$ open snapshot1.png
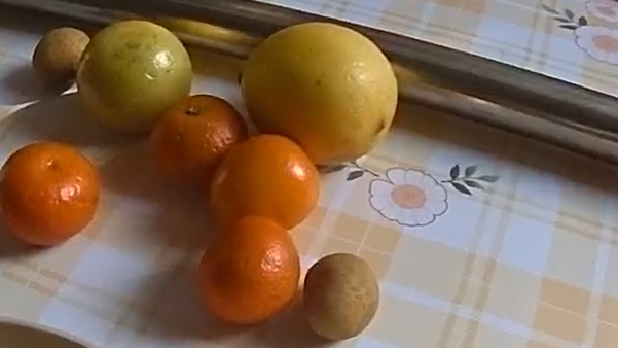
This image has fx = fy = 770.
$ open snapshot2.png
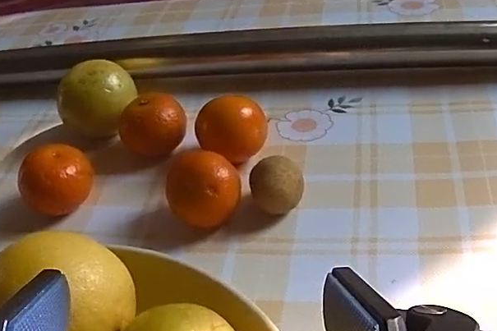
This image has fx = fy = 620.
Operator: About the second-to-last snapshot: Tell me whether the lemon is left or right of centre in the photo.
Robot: left
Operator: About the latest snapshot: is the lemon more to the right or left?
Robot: left
